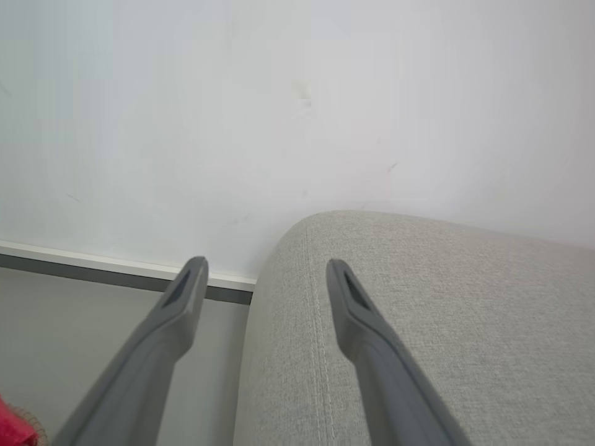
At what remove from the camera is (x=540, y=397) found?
7.03 inches

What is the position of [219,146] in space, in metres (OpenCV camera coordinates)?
(-0.120, -0.116, 0.461)

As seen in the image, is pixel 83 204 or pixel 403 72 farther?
pixel 83 204

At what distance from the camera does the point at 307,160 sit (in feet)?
1.574

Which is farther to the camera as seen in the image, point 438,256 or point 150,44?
point 150,44

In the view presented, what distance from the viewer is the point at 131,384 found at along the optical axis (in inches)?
2.40

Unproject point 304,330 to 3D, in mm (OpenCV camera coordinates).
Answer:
(5, 84, 233)

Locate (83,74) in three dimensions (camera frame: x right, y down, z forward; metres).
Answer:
(-0.291, -0.204, 0.397)

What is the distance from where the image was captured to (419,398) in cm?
6.0

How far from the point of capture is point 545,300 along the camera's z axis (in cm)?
25.5

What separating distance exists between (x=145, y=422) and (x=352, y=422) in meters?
0.143

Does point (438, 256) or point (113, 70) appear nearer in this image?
point (438, 256)

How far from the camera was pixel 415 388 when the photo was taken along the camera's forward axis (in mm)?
63

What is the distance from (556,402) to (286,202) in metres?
0.407

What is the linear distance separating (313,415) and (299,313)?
85 millimetres

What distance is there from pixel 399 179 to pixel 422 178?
0.118 ft

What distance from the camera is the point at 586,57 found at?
0.420m

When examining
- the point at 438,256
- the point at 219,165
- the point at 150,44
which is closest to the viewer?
the point at 438,256

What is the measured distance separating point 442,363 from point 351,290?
0.470ft

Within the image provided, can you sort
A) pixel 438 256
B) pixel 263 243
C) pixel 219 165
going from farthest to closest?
pixel 263 243, pixel 219 165, pixel 438 256

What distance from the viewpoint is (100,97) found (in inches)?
16.29

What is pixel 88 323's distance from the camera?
504 millimetres

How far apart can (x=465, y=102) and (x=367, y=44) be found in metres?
0.160
